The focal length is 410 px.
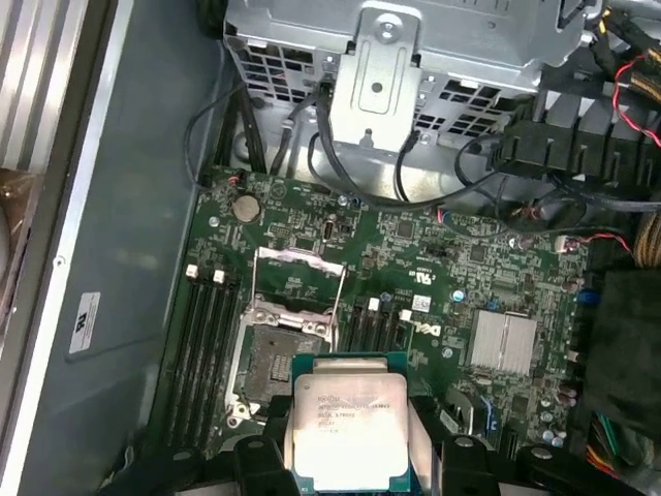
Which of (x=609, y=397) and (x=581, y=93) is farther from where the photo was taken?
(x=609, y=397)

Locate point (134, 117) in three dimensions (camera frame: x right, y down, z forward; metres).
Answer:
(-0.099, -0.069, 0.208)

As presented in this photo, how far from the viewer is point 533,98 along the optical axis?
0.25 m

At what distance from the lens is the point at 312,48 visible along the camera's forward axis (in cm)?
24.4

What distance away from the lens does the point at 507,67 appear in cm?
24.1

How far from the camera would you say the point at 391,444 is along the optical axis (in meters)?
0.15

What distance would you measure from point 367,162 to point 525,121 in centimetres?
12.4

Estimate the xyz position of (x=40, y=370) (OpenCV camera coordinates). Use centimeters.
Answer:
(-11.7, 4.8, 16.5)

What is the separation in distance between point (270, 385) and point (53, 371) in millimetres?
152

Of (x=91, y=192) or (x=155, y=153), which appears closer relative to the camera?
(x=91, y=192)

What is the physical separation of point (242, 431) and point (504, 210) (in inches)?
10.33

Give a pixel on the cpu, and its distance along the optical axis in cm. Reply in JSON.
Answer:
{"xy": [349, 428], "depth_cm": 15.3}

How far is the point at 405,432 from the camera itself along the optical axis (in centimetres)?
15.2

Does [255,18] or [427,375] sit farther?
[427,375]

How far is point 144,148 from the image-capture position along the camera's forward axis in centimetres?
22.7

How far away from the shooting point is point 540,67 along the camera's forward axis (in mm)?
239

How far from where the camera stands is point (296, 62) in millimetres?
265

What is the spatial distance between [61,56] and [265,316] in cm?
28.8
